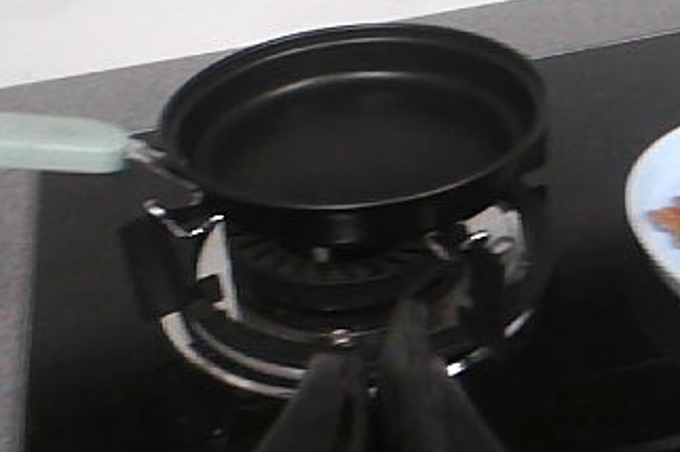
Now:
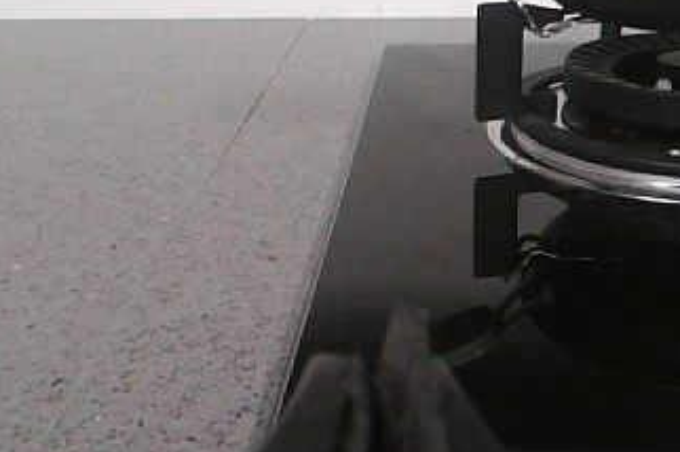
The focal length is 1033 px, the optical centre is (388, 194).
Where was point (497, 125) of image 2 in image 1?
[167, 319]
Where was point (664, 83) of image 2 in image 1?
[320, 251]
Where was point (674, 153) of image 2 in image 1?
[335, 335]
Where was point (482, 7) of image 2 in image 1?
[121, 232]
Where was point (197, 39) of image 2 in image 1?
out of view
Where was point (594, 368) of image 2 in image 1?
out of view
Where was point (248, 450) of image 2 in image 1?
out of view
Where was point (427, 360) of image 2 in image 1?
on the gripper
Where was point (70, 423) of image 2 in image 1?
out of view
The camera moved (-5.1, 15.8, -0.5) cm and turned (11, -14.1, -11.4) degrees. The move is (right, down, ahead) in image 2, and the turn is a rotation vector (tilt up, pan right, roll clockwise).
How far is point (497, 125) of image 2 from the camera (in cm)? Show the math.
In image 1: (167, 319)
Lens distortion: small
With the camera's turn undone = (167, 319) rotated by (-11, 14.1, 11.4) degrees = (380, 499)
Disparity in y = 499 - 125 = 374 px
Pixels from centre = 499 - 194 = 305 px
Depth = (focal length * move down - pixels from centre * move ahead) / disparity = (1033 * 15.8 - 305 * (-0.5)) / 374 = (16321.4 - (-152.5)) / 374 = 16473.9 / 374 = 44.0 cm
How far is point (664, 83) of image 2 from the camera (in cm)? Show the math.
In image 1: (320, 251)
Lens distortion: small
With the camera's turn undone = (320, 251) rotated by (-11, 14.1, 11.4) degrees = (546, 467)
Disparity in y = 467 - 83 = 384 px
Pixels from centre = 467 - 194 = 273 px
Depth = (focal length * move down - pixels from centre * move ahead) / disparity = (1033 * 15.8 - 273 * (-0.5)) / 384 = (16321.4 - (-136.5)) / 384 = 16457.9 / 384 = 42.9 cm
